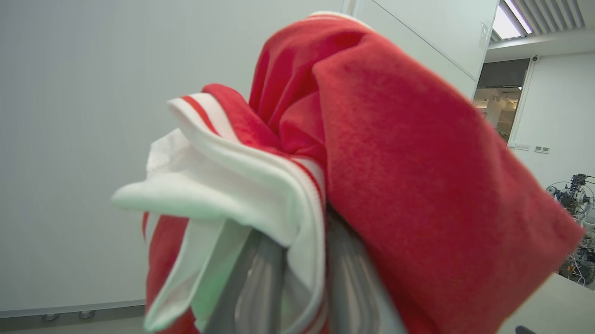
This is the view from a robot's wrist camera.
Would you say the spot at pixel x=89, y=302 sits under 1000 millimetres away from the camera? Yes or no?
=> Yes.
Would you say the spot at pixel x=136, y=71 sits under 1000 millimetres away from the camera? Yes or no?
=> Yes.
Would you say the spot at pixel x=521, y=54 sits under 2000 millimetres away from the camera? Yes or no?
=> No.
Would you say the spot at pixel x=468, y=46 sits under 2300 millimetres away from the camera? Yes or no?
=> Yes.
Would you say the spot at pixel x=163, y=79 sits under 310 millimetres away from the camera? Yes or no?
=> No.
